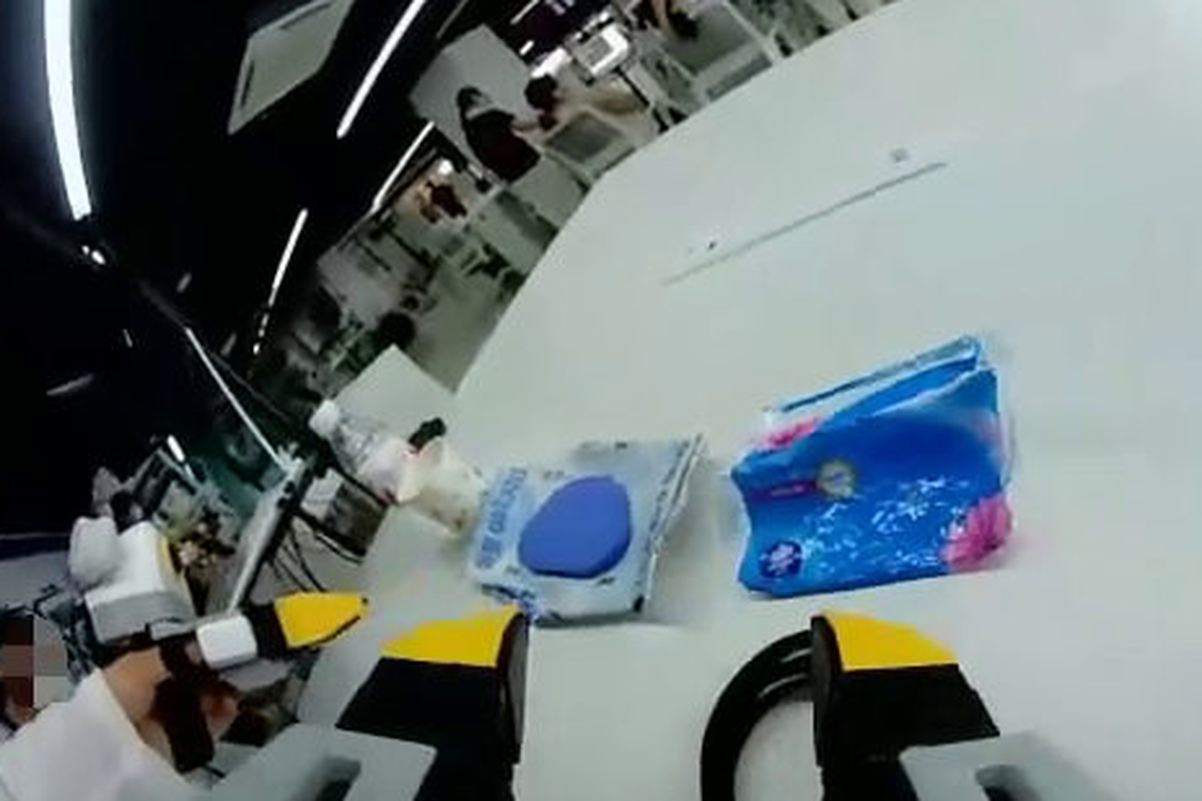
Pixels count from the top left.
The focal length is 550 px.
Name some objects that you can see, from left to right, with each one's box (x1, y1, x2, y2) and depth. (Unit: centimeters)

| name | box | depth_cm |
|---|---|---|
| clear plastic bottle | [308, 399, 414, 503] | 42.3 |
| white chair | [448, 187, 557, 275] | 410.7 |
| blue tissue packet | [469, 438, 702, 622] | 33.6 |
| white chair | [510, 153, 585, 233] | 346.1 |
| white chair | [539, 111, 640, 187] | 274.5 |
| blue tissue packet | [731, 337, 1010, 596] | 21.5 |

